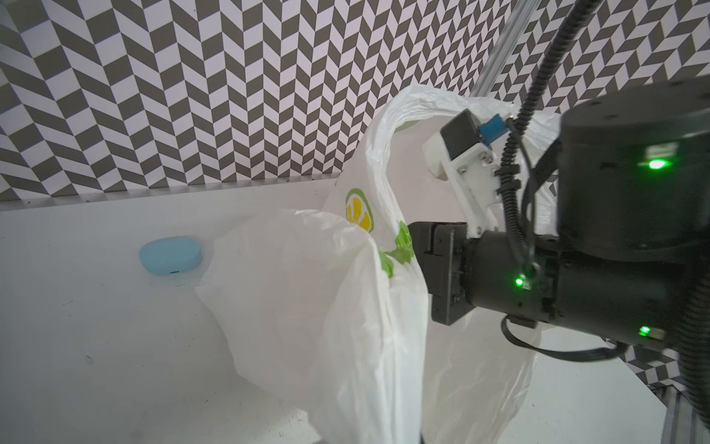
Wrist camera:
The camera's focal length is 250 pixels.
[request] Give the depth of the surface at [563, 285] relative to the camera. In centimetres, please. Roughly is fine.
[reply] 14 cm
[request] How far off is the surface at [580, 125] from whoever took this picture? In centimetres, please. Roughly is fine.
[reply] 11 cm
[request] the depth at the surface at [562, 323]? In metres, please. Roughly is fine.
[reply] 0.15 m
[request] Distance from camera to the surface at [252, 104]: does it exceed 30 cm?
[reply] Yes
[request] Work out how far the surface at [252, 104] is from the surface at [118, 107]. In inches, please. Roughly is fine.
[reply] 6 in
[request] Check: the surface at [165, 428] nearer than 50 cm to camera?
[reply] Yes
